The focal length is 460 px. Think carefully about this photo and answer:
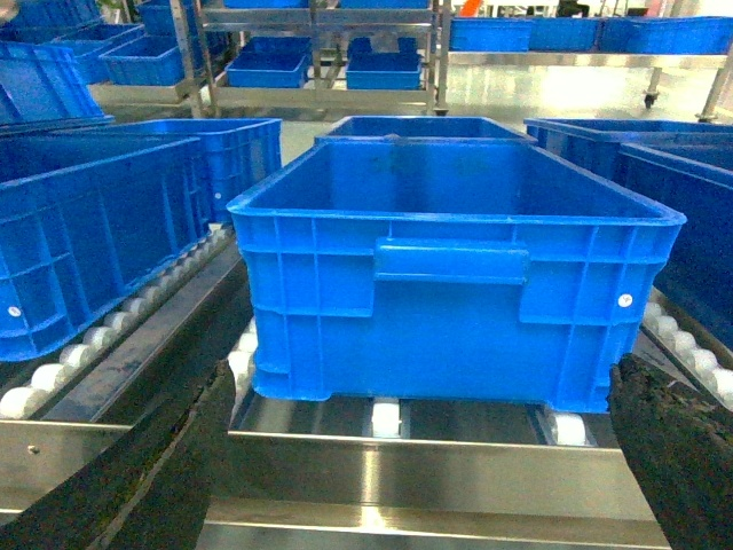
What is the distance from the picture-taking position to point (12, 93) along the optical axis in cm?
86.3

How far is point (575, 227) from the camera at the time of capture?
30.2cm

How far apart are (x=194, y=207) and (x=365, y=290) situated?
0.504m

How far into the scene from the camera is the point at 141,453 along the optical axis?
72 millimetres

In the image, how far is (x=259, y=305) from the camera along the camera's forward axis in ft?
1.133

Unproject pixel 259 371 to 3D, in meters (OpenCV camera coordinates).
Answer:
(-0.095, 0.069, 0.373)

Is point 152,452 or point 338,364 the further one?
point 338,364

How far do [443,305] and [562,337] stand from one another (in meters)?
0.093

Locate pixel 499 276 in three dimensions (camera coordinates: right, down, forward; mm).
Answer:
(81, -6, 304)

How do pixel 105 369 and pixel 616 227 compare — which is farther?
pixel 105 369

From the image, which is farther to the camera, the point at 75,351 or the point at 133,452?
the point at 75,351

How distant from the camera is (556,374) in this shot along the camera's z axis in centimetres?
35.5

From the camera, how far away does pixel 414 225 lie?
306 millimetres

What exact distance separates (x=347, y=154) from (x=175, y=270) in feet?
0.984

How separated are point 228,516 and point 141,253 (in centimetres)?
36.5

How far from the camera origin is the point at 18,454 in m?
0.343

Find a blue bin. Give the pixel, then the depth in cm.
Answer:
(458, 276), 30.5 cm

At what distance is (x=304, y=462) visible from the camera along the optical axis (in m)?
0.325
